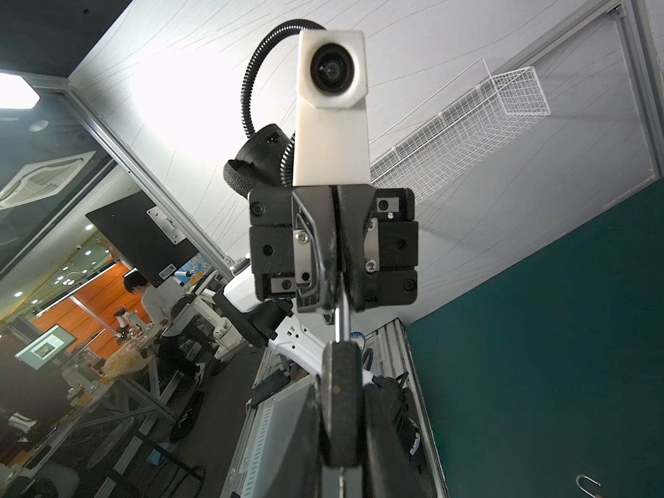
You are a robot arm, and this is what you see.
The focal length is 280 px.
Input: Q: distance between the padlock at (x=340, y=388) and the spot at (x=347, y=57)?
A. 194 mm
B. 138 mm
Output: B
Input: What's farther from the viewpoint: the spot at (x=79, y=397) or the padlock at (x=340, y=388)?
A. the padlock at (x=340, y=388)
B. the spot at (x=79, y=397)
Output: B
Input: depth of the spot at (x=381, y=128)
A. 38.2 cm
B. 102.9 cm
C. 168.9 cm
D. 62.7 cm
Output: D
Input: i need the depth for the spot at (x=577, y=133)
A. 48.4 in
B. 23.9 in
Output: B
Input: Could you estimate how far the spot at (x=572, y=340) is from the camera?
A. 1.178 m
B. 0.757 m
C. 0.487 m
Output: C
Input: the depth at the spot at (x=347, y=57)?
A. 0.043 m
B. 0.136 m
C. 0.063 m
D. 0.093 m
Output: B
